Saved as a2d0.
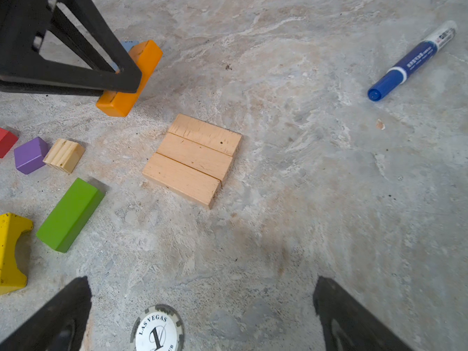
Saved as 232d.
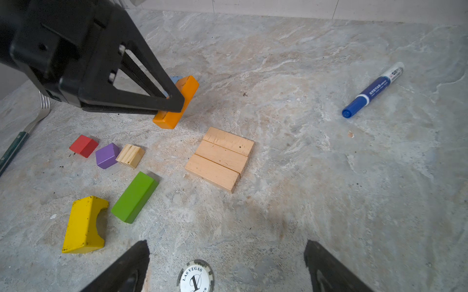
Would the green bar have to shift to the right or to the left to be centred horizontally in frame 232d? right
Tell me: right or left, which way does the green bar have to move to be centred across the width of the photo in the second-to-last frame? right
